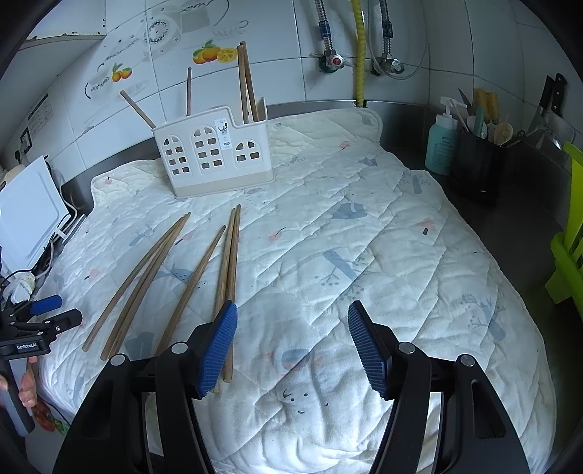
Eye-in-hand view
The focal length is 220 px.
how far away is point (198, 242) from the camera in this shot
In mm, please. 263mm.
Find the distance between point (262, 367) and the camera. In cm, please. 14.7cm.
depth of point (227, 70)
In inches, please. 14.0in.
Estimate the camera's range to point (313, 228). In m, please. 0.257m.
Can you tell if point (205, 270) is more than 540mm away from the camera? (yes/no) No.
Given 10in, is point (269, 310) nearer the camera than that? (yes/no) Yes.
